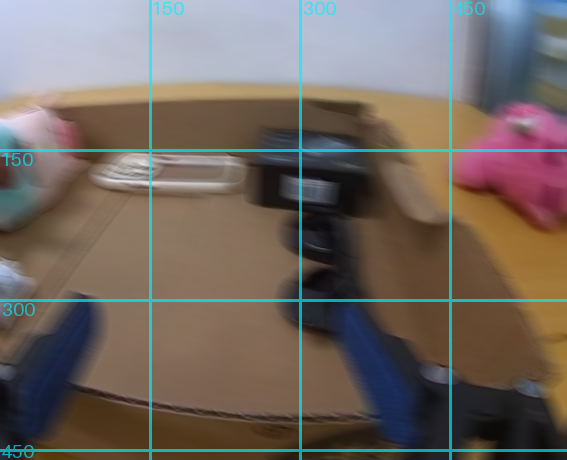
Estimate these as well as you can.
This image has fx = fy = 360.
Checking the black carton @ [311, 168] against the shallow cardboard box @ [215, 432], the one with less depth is the shallow cardboard box.
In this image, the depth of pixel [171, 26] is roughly 75.1 centimetres.
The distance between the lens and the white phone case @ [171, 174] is 36.6 centimetres.
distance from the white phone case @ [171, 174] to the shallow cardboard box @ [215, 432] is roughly 31.7 centimetres
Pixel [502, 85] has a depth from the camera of 79.9 centimetres.
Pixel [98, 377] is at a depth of 16.6 centimetres.
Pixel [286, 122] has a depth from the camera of 38.1 centimetres.
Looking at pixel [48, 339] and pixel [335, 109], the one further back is pixel [335, 109].
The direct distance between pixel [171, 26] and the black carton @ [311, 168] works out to 70.1 centimetres.
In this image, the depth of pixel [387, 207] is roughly 29.4 centimetres.
